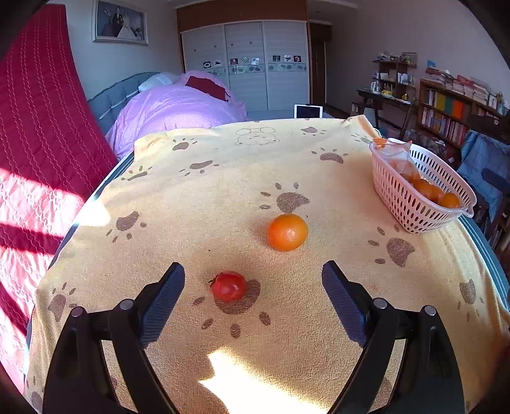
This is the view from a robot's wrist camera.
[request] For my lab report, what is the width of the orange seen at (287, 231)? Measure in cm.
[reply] 4.1 cm.
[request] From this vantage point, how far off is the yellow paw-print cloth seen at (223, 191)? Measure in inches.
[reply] 11.0 in.
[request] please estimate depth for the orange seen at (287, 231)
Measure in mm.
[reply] 184 mm.
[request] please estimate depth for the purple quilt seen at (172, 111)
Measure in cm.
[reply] 93.8 cm.
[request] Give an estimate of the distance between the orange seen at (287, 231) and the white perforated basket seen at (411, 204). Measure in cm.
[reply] 14.7 cm.
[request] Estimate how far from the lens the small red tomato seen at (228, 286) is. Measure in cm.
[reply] 15.2 cm.
